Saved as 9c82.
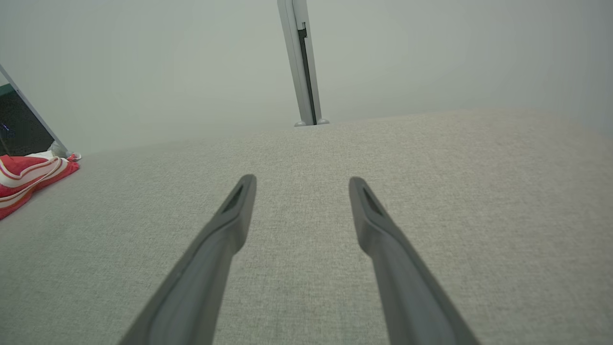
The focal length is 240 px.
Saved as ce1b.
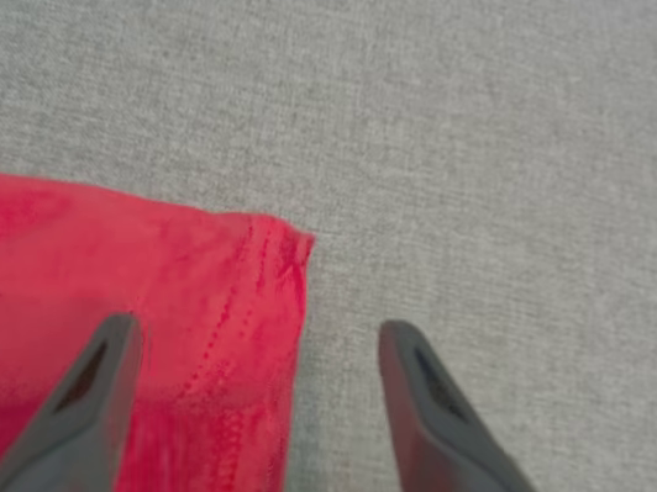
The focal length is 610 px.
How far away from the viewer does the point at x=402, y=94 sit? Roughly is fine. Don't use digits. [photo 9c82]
Sixty-four centimetres
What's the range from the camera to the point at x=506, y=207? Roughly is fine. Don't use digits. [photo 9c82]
Twenty-one centimetres
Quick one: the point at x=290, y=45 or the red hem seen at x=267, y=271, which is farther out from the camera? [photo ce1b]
The point at x=290, y=45
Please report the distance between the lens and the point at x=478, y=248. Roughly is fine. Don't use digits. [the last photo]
Seventeen centimetres
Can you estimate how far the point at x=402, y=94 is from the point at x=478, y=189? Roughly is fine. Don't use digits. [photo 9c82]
Forty-eight centimetres
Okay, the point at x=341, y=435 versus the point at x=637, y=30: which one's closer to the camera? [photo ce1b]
The point at x=341, y=435
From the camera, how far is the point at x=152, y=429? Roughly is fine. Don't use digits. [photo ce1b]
Thirteen centimetres
